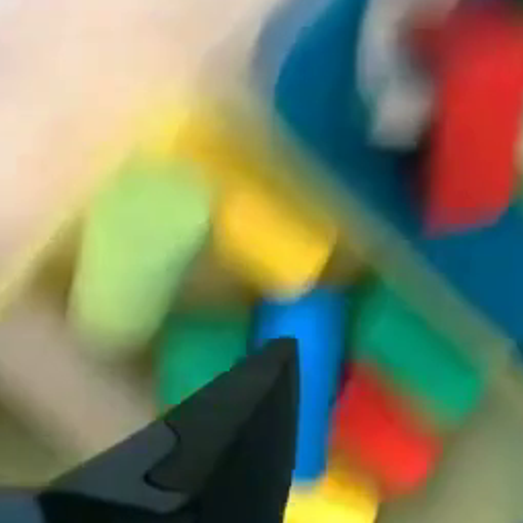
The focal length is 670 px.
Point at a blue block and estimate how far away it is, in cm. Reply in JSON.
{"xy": [306, 318], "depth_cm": 20.7}
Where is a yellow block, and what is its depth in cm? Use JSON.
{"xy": [333, 505], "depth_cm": 25.0}
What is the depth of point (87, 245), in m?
0.161
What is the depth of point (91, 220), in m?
0.157
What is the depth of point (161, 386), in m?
0.212
